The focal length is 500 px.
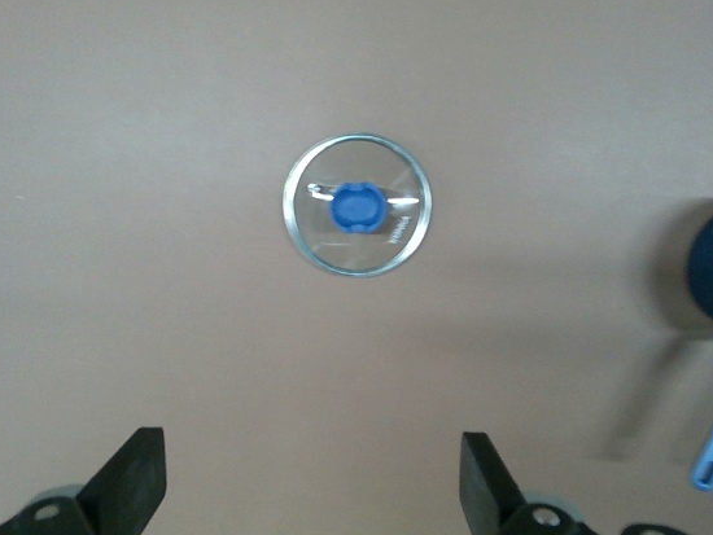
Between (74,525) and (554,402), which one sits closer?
(74,525)

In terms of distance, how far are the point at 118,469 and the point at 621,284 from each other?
62.9cm

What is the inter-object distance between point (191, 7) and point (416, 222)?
14.37 inches

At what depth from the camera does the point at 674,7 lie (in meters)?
0.576

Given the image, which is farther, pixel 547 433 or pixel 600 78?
pixel 547 433

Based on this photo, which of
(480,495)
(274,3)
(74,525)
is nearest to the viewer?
(74,525)

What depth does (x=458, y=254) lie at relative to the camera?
2.023ft

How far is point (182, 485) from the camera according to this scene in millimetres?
661

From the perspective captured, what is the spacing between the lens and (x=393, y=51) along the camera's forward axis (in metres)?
0.584

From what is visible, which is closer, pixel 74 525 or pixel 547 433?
pixel 74 525

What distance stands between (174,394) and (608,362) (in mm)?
555

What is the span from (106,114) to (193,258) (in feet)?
0.658

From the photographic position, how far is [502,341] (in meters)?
0.631

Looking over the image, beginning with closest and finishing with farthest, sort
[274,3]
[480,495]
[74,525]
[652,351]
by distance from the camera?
1. [74,525]
2. [480,495]
3. [274,3]
4. [652,351]

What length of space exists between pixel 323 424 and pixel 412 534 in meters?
0.196

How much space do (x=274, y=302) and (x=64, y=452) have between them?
35.5 centimetres

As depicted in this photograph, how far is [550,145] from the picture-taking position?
1.962 feet

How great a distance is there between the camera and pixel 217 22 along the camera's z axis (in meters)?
0.581

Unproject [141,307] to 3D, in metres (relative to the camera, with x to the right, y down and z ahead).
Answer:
(-0.272, 0.051, 0.628)

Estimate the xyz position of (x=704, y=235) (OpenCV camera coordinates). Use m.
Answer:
(0.404, -0.038, 0.588)

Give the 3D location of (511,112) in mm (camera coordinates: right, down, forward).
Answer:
(181, -183, 593)

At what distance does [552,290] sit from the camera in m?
0.622

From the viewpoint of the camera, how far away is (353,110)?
1.949ft
